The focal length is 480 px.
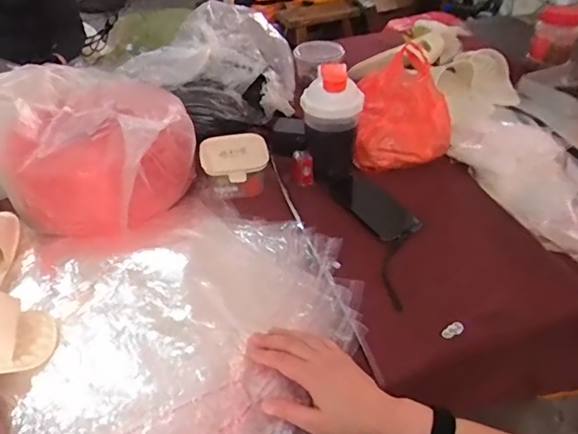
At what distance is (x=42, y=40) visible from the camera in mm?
1352

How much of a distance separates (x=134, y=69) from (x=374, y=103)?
461 mm

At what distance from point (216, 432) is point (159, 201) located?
0.38m

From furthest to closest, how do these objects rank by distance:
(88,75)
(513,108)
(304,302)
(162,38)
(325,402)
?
1. (162,38)
2. (513,108)
3. (88,75)
4. (304,302)
5. (325,402)

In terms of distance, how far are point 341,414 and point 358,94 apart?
50.9cm

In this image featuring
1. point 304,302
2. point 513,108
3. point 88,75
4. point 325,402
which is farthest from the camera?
point 513,108

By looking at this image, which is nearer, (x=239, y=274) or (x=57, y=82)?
(x=239, y=274)

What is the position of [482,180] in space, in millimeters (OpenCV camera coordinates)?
(358, -67, 888)

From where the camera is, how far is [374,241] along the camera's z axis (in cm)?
76.6

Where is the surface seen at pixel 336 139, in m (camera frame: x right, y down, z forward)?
(0.081, -0.133, 0.818)

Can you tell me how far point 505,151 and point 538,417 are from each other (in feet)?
2.84

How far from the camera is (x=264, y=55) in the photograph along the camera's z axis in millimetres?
994

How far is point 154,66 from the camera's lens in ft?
2.85

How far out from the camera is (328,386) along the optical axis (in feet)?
1.62

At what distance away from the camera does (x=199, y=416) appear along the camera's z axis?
0.47m

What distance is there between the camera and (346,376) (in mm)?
509

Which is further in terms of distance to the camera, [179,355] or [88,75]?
[88,75]

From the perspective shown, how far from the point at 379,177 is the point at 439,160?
0.429 feet

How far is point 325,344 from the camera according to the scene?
547 mm

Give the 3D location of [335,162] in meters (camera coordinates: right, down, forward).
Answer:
(0.083, -0.098, 0.859)

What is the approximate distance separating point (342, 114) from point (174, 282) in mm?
402

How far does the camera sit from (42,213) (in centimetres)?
73.4

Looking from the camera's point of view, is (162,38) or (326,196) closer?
(326,196)
